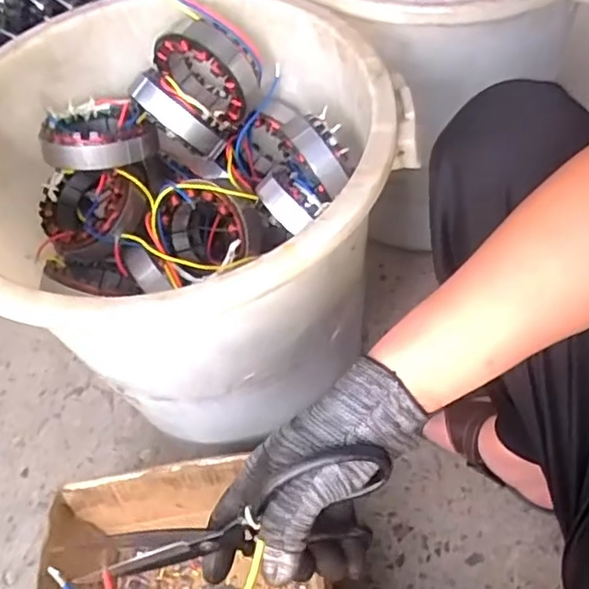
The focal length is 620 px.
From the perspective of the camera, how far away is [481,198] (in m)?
0.49

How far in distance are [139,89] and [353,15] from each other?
0.24 meters

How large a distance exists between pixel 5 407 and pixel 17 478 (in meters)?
0.11

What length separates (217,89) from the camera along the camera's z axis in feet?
2.37

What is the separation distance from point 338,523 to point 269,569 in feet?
0.27

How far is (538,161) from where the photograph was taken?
18.45 inches

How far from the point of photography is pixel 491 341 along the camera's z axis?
1.256 feet

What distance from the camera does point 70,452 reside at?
915mm

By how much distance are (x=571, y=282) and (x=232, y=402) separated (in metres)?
0.38

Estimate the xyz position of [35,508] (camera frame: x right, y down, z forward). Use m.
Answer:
(-0.346, 0.288, 0.867)

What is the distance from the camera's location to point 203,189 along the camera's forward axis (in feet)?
2.05

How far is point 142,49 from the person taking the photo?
68.0cm

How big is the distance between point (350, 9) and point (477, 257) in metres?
0.35

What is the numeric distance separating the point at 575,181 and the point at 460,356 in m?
0.14

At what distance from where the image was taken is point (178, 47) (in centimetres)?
63.9

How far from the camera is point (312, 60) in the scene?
0.65m

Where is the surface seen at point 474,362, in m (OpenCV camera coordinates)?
(0.116, 0.043, 0.387)

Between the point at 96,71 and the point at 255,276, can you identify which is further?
the point at 96,71

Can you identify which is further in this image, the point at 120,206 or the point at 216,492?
the point at 216,492

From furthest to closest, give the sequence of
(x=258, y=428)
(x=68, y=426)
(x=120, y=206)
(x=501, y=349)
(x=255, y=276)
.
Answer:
1. (x=68, y=426)
2. (x=258, y=428)
3. (x=120, y=206)
4. (x=255, y=276)
5. (x=501, y=349)

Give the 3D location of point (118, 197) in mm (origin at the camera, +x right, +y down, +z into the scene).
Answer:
(-179, -100, 648)

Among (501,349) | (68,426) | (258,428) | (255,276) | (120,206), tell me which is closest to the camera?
(501,349)

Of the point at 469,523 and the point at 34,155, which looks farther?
the point at 469,523
